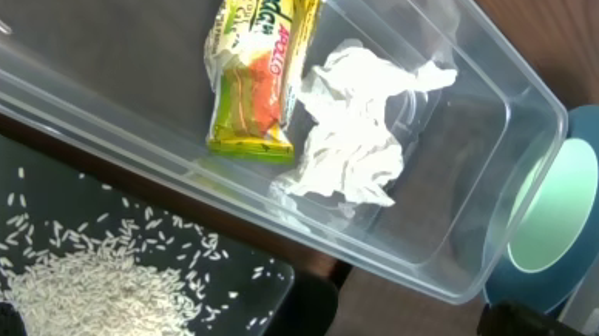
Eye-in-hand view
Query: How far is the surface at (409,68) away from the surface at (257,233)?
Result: approximately 5.8 in
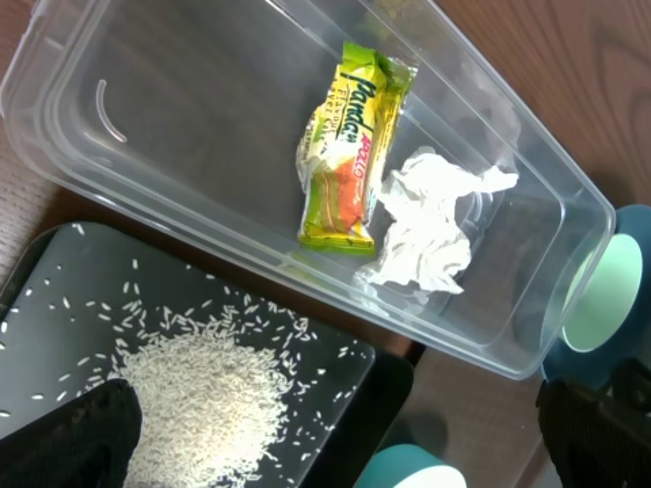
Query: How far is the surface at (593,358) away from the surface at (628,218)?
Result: approximately 6.3 in
